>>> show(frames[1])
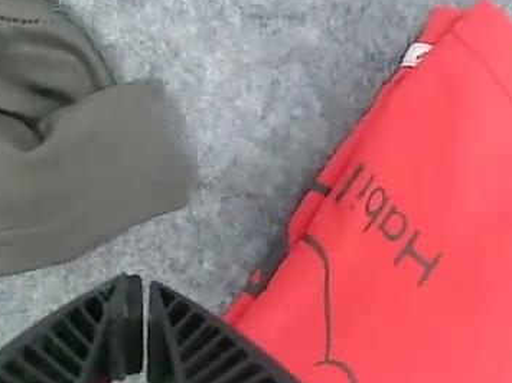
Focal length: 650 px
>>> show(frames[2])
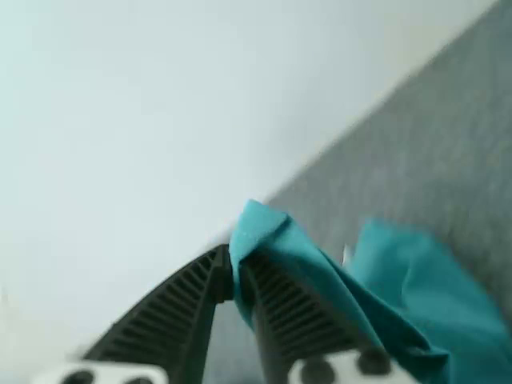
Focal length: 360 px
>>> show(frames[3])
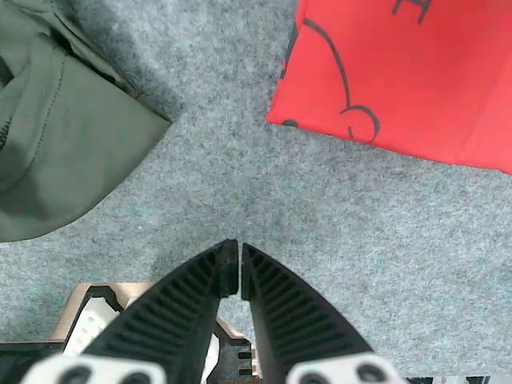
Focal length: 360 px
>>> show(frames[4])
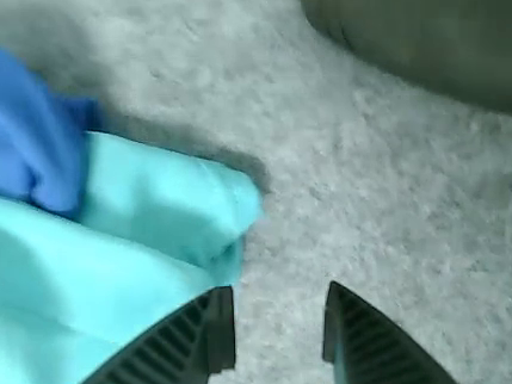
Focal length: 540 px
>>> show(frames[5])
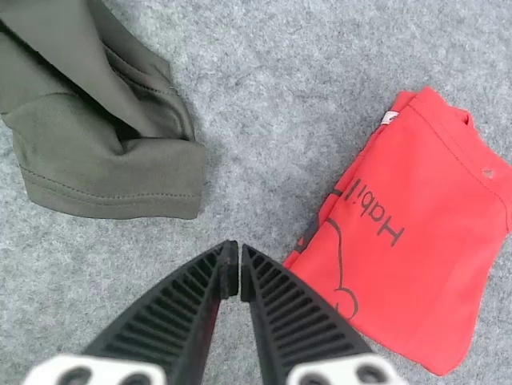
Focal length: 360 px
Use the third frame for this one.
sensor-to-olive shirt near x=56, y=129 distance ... 21 cm.
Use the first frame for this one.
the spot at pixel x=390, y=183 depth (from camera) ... 26 cm.
